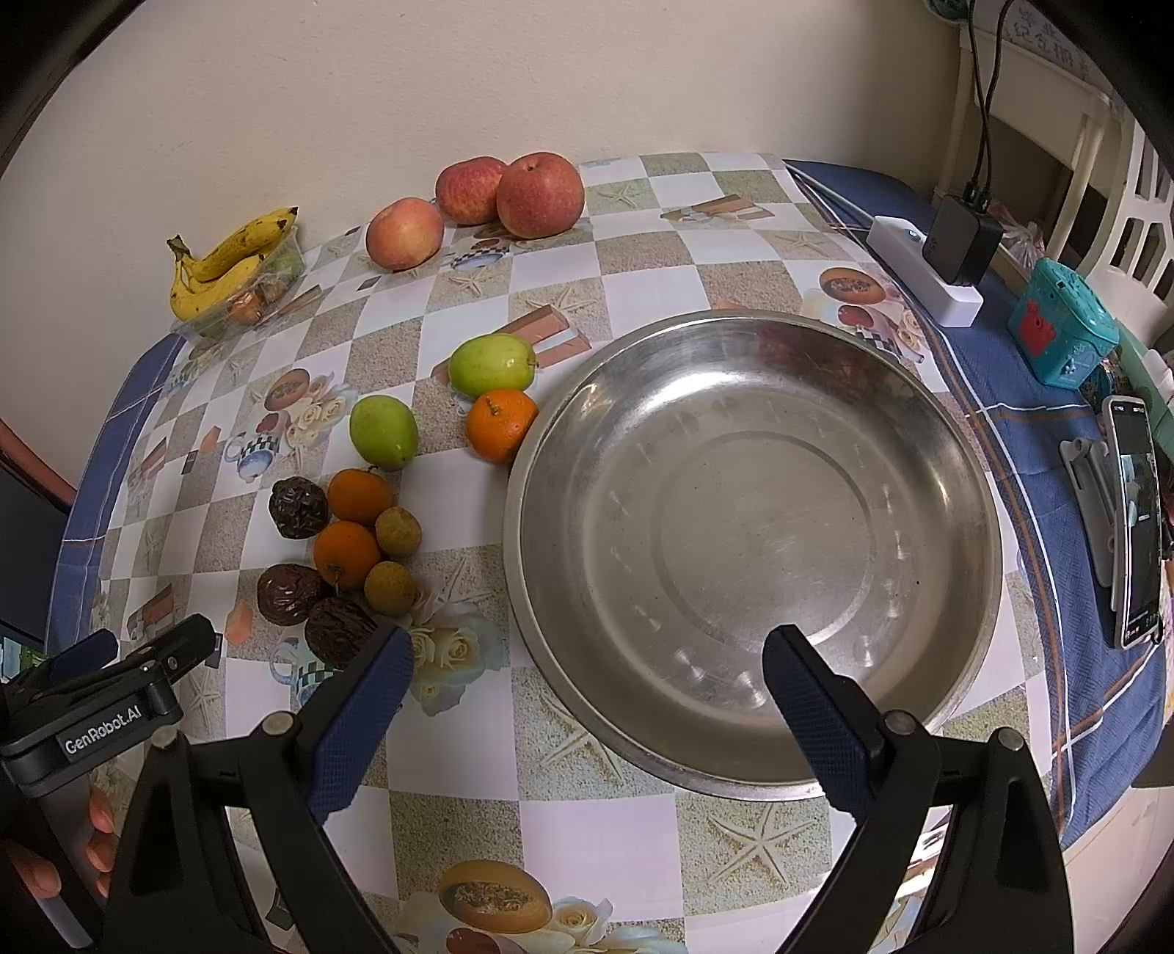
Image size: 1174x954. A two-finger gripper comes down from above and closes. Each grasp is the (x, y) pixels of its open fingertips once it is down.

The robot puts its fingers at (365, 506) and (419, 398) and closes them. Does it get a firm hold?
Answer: No

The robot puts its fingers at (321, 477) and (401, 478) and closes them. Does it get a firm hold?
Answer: No

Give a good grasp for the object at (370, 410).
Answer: [[343, 457], [449, 440]]

